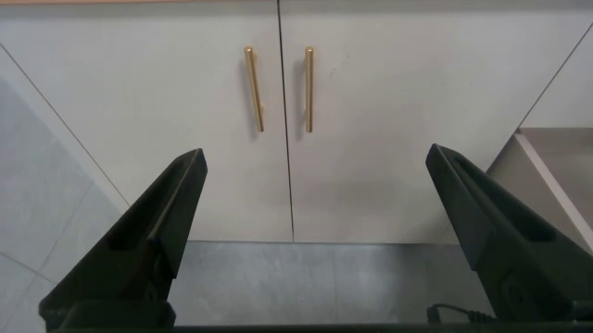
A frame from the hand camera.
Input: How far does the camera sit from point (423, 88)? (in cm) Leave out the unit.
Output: 41.5
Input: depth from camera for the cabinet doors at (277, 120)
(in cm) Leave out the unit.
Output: 46.1
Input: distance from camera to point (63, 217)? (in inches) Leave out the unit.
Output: 22.4
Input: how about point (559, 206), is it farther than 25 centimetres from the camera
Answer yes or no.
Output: yes
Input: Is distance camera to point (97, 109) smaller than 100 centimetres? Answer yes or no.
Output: yes
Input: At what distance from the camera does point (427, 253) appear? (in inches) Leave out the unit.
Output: 35.0
